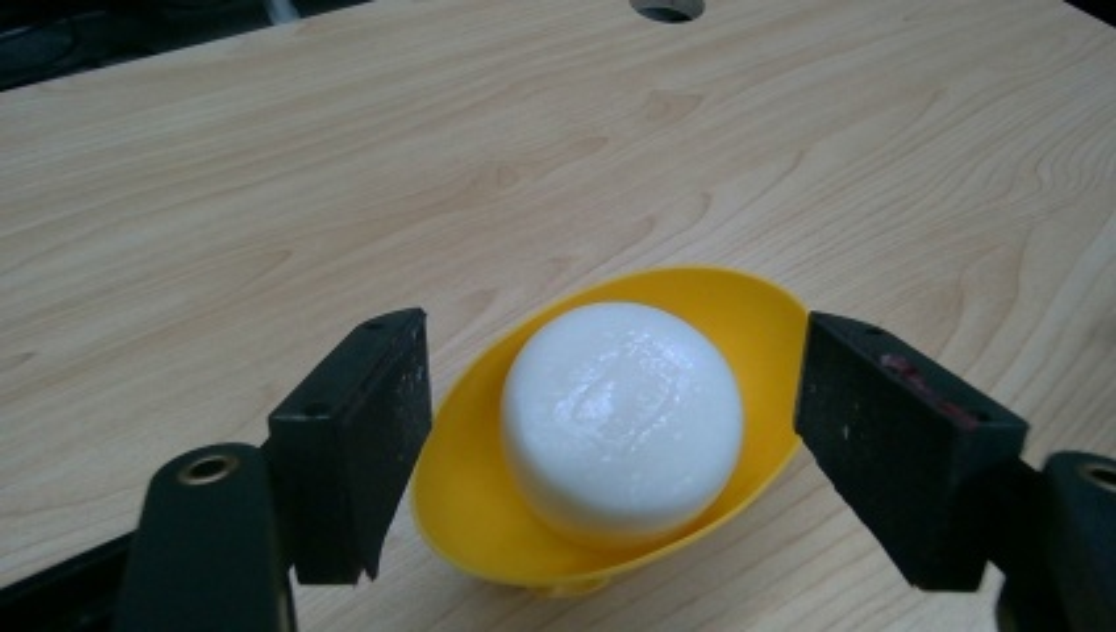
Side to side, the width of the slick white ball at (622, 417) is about 6.1 cm.
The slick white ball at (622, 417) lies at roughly 14.4 cm from the camera.
